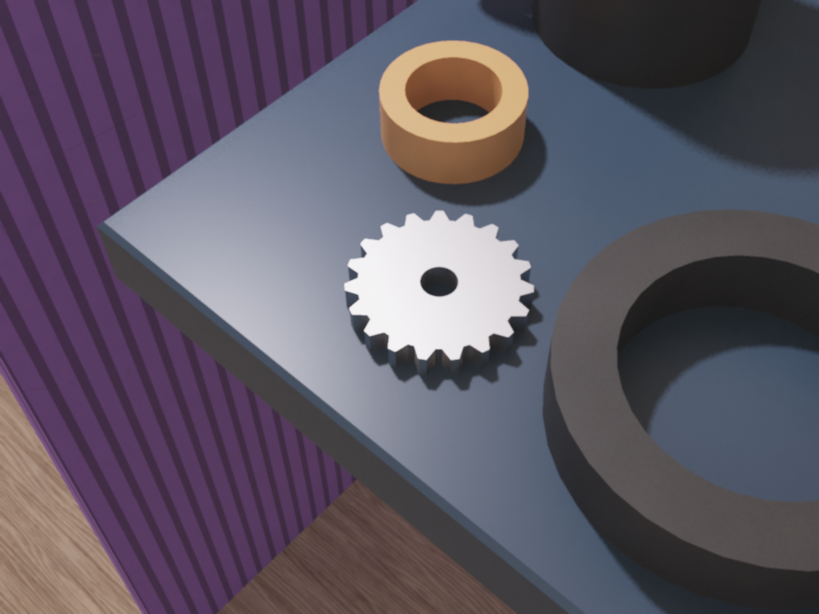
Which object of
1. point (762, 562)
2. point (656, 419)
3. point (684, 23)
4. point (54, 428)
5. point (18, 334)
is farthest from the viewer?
point (54, 428)

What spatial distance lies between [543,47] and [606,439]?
179mm

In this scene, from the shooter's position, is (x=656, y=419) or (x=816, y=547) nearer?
(x=816, y=547)

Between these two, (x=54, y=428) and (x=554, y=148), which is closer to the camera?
(x=554, y=148)

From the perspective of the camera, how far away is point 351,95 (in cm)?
37.5

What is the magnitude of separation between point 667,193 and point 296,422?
0.140 metres

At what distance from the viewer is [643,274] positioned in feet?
0.969

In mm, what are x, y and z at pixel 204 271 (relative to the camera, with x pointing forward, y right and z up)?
(329, -63, 11)

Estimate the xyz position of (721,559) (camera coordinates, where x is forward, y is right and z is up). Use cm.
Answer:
(24.7, 7.2, -5.9)

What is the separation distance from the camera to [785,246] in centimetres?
30.1

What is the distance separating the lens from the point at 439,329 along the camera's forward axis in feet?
0.998

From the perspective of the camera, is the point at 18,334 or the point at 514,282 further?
the point at 18,334

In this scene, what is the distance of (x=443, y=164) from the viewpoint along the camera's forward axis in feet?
1.123

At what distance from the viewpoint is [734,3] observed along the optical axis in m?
0.354

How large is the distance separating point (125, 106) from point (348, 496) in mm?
614

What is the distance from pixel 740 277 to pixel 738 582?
93 millimetres

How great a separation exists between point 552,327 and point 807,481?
8.2 cm

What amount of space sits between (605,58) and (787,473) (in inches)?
6.29

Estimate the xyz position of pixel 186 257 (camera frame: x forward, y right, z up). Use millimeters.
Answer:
(332, -70, 15)

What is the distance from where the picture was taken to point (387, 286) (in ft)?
1.030

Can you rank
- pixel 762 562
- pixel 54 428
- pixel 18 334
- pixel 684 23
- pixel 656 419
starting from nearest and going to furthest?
pixel 762 562 < pixel 656 419 < pixel 684 23 < pixel 18 334 < pixel 54 428

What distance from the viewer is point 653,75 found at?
1.216ft

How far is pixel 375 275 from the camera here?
12.46 inches
